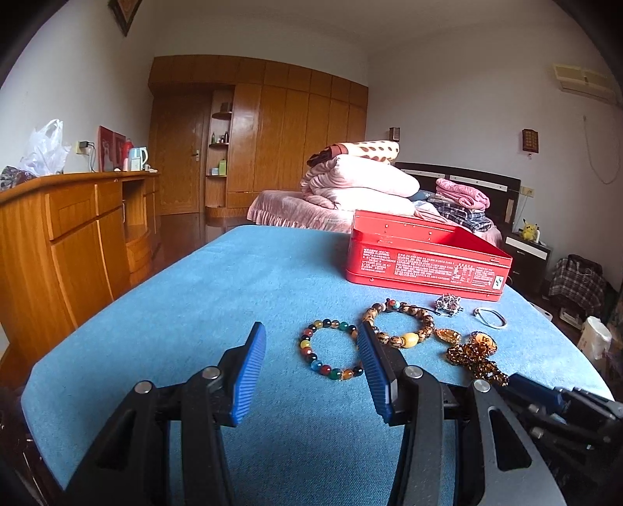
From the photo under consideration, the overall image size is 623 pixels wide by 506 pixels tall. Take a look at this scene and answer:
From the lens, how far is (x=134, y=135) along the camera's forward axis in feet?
7.13

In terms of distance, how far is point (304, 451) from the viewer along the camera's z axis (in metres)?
0.10

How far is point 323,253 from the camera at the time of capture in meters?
0.41

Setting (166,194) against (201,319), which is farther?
(166,194)

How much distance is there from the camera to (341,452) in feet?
0.32

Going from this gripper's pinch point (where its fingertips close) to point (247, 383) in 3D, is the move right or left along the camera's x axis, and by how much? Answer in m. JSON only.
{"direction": "left", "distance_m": 0.023}

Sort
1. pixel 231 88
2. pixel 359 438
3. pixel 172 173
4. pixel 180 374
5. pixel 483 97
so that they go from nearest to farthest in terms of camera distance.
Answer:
pixel 359 438, pixel 180 374, pixel 483 97, pixel 231 88, pixel 172 173

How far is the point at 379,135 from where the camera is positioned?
3.44 meters

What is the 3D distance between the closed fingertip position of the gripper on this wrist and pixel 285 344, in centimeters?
6.5

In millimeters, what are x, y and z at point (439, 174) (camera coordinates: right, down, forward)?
(1615, -1142, 2563)

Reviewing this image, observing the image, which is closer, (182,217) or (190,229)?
(190,229)

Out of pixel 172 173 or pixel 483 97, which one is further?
pixel 172 173

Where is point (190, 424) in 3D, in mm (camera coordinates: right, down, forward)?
(-33, 44, 49)

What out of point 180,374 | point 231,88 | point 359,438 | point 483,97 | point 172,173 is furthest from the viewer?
point 172,173

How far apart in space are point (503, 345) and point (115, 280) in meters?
1.37

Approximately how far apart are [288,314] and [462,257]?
228mm

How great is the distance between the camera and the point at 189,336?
0.18m

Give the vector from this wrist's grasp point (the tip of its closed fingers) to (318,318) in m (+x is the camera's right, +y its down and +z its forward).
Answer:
(0.007, 0.016, 0.093)

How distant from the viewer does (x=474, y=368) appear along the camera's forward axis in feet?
0.50

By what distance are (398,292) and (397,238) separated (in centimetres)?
6.8

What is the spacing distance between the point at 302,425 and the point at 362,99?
15.089 ft

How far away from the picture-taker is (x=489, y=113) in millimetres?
1730

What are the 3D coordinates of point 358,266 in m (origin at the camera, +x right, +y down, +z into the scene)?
(0.059, 0.001, 0.298)

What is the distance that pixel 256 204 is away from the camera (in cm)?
239.2

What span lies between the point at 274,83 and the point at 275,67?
310 millimetres

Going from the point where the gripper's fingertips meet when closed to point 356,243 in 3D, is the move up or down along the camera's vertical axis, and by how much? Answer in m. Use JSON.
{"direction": "up", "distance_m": 0.061}

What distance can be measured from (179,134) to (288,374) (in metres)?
4.10
